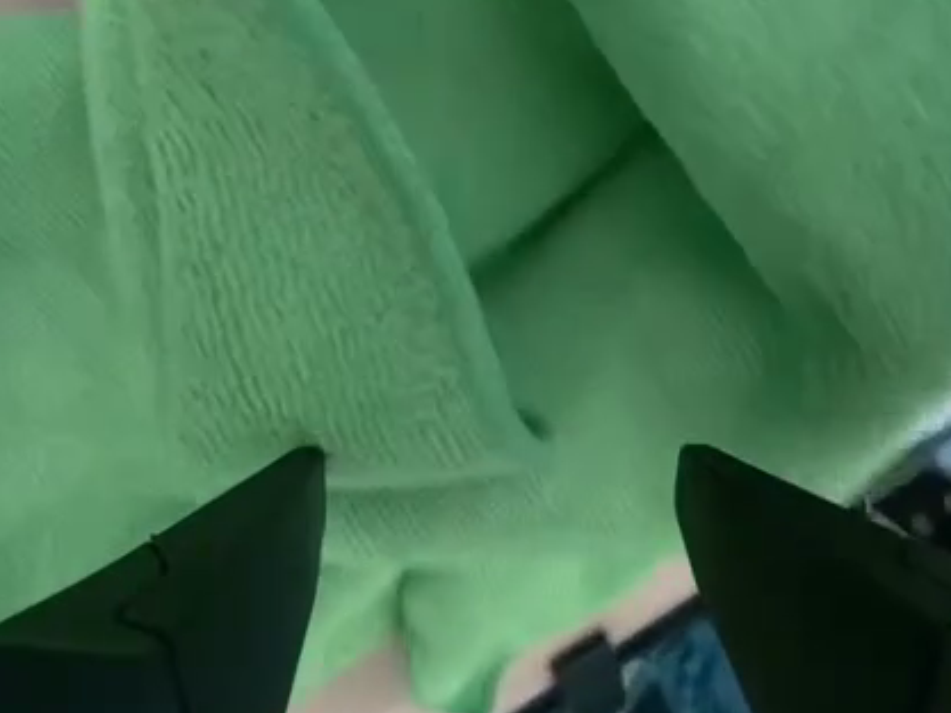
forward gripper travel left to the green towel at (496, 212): 2.3 inches
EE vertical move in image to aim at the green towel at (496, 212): Up
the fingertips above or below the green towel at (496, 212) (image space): Below
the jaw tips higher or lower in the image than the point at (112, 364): Lower
